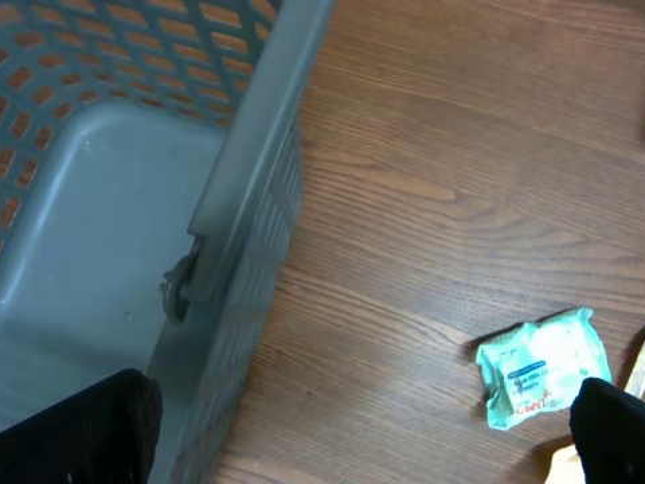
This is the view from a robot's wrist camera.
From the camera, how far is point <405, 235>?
Approximately 40.5 cm.

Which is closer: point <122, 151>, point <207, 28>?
Point <207, 28>.

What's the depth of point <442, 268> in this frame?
Approximately 39.6 cm.

